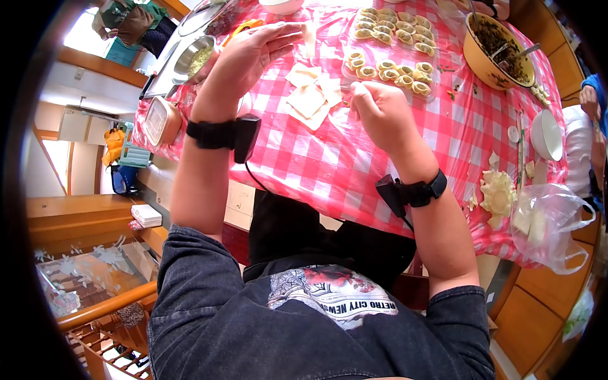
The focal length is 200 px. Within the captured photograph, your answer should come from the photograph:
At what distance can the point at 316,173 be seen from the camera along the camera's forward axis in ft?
1.182

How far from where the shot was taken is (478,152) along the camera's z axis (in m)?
0.300

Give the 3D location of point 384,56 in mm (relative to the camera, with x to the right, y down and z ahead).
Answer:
(127, -280, 325)

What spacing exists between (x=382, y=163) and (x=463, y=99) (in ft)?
0.799

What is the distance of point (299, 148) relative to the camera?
1.188ft

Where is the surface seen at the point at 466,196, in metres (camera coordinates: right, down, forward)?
(0.282, 0.016, 0.308)

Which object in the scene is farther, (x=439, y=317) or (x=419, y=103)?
(x=419, y=103)

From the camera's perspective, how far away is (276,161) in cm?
37.3

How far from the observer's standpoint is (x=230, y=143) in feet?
0.800

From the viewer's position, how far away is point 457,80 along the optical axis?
0.297 metres

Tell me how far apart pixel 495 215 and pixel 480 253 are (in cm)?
8.6

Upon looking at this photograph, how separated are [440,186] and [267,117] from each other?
34.6 centimetres

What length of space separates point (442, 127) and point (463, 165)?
0.281 ft

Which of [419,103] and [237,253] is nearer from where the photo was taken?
[419,103]

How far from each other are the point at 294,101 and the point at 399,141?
23.4 cm

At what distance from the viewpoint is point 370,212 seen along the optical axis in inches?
13.54

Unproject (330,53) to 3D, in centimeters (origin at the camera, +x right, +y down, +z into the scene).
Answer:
(1.5, -29.2, 34.6)

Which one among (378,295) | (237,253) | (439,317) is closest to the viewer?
(439,317)

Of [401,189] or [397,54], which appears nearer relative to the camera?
[401,189]

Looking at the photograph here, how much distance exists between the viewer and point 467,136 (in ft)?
0.991

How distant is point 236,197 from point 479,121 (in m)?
1.253

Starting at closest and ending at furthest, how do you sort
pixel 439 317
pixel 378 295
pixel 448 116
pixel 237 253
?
pixel 439 317 < pixel 378 295 < pixel 448 116 < pixel 237 253

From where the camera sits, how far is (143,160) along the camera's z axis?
129.2 cm
